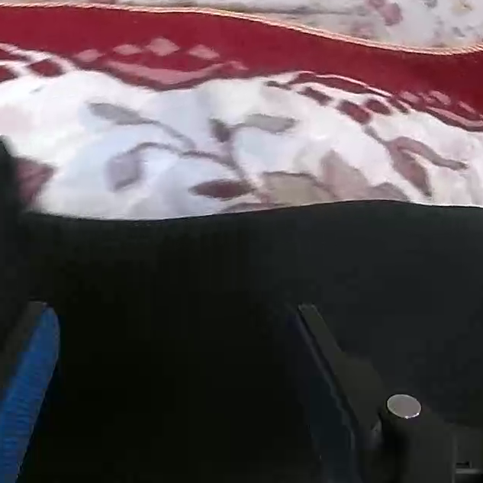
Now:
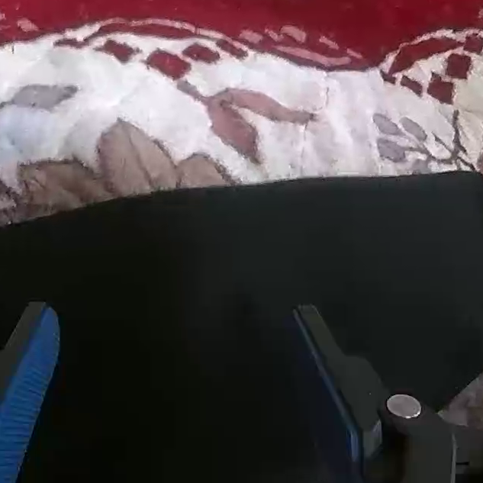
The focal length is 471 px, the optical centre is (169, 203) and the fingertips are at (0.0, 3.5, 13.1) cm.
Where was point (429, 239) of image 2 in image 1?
out of view
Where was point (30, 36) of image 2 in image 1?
[244, 75]
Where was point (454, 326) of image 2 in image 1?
out of view
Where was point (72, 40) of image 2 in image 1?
[277, 83]
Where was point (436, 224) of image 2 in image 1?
out of view
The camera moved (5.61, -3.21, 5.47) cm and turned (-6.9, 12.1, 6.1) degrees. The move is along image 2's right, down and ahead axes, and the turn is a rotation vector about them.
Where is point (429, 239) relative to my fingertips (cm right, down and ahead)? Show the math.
In image 1: out of view, so can't triangulate
Estimated depth: about 21.3 cm
Right of the camera: about 13.2 cm
Down from the camera: about 1.8 cm
From the fingertips = (right, down, depth) - fingertips = (13.2, 1.8, 21.3) - (0.0, 3.5, 13.1) = (13.2, -1.7, 8.2) cm
Between the fingers? no
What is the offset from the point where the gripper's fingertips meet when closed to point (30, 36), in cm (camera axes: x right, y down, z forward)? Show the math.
In image 1: (244, 75)
Lens distortion: too large to triangulate
Estimated depth: about 25.7 cm
Right of the camera: about -8.2 cm
Down from the camera: about -9.9 cm
From the fingertips = (right, down, depth) - fingertips = (-8.2, -9.9, 25.7) - (0.0, 3.5, 13.1) = (-8.2, -13.4, 12.6) cm
Between the fingers? no
